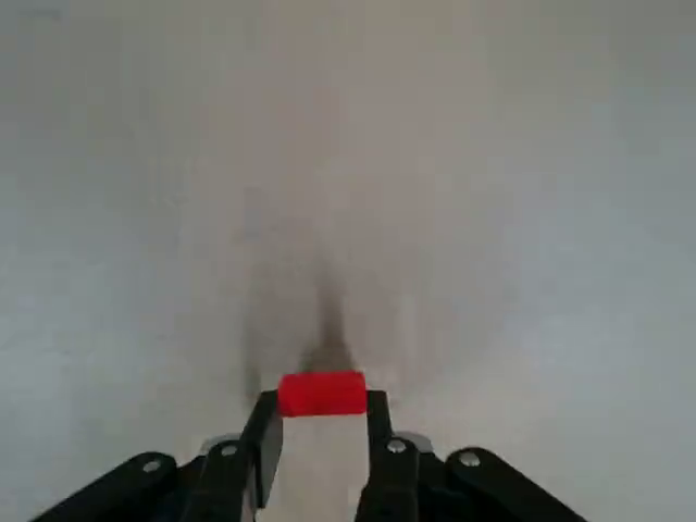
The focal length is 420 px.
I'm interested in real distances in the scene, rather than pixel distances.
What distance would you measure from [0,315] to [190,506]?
14.0 cm

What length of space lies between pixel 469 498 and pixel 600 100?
0.14 m

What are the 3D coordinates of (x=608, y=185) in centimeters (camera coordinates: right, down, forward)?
(10.0, -3.0, 16.1)

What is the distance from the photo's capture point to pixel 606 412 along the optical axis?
0.18m

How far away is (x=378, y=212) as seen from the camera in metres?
0.16

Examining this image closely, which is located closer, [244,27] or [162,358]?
[244,27]

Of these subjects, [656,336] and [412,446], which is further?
[656,336]

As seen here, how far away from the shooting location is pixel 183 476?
0.347 ft

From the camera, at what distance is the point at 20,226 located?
160 millimetres

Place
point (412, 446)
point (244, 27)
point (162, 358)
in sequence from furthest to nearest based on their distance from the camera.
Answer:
point (162, 358)
point (244, 27)
point (412, 446)

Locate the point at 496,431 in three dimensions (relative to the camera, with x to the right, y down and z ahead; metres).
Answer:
(0.063, 0.072, 0.178)

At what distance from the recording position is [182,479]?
105 mm

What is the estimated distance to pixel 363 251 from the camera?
164 millimetres

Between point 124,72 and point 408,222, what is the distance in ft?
0.38

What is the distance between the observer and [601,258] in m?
0.17

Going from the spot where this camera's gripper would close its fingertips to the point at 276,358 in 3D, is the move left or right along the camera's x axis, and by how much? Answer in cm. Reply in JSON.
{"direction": "left", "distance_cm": 2.1}

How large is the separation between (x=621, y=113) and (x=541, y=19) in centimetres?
4.6

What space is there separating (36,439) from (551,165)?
0.774 ft

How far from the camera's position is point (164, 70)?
5.92 inches

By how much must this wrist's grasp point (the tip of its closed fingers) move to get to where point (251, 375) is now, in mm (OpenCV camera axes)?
(-31, -8, 17)

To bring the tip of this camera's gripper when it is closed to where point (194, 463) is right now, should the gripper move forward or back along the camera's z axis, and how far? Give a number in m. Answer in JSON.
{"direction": "back", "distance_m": 0.046}

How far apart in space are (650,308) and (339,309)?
0.13m

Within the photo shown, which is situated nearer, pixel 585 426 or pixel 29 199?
pixel 29 199

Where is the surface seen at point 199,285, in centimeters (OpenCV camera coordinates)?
(-5.9, 0.9, 16.5)

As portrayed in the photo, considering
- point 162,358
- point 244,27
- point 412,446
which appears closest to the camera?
point 412,446

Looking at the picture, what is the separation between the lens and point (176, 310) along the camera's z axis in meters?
0.17

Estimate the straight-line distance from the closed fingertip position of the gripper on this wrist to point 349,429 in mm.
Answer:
28
